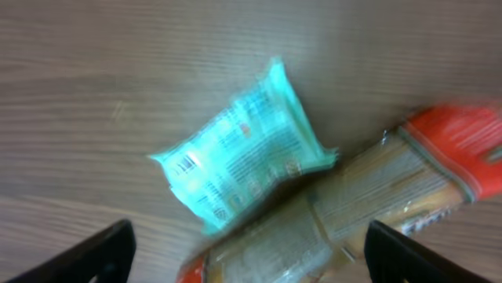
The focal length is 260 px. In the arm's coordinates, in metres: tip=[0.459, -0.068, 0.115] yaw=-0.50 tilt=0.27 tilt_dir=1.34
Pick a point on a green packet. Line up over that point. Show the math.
Green packet: at (255, 148)
Spot straight below the gripper: (259, 166)
Error right in the image ≈ -0.003 m
Error up in the image ≈ 0.013 m
Image right, in the arm's axes = (cos(yaw), sin(yaw)) = (cos(-0.50), sin(-0.50)) = (0.878, -0.479)
Image up, in the arm's axes = (-sin(yaw), cos(yaw)) = (0.479, 0.878)
Move = error right * image right + error up * image up = -0.003 * (0.878, -0.479) + 0.013 * (0.479, 0.878) = (0.004, 0.013) m
New position = tip + move = (0.459, -0.068) + (0.004, 0.013) = (0.463, -0.055) m
Distance to move = sqrt(0.004^2 + 0.013^2) = 0.014 m
Lined up before the move (within 0.02 m)? 0.014 < 0.02, so yes
